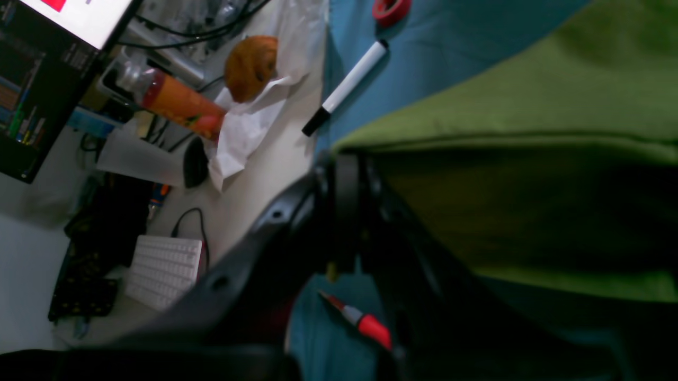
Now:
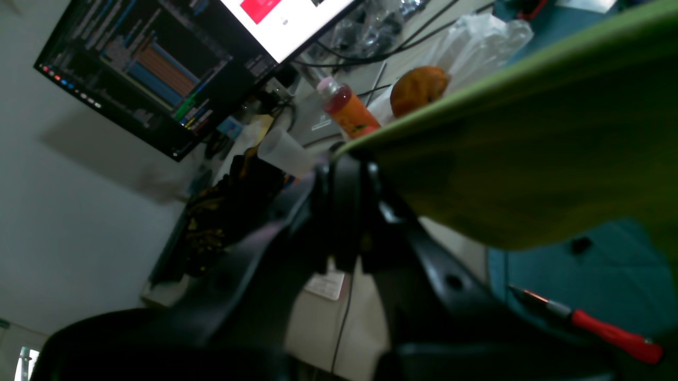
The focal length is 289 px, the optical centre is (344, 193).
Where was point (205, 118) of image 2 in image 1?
[40, 128]
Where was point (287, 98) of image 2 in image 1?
hidden
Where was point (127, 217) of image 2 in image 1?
[11, 250]
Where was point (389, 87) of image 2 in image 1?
hidden
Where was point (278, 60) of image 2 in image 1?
[98, 46]
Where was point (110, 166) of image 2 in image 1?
out of view
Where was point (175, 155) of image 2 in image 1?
[24, 177]
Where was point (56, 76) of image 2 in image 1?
out of view
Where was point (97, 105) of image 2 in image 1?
out of view
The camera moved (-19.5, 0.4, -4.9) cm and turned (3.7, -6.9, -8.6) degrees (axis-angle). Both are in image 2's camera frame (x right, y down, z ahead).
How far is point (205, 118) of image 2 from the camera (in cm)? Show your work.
Same point in image 1: (40, 128)
Lens distortion: too large to triangulate
Estimated depth ≈ 74.8 cm
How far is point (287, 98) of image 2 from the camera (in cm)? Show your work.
Same point in image 1: hidden, so can't triangulate
Estimated depth ≈ 102.3 cm
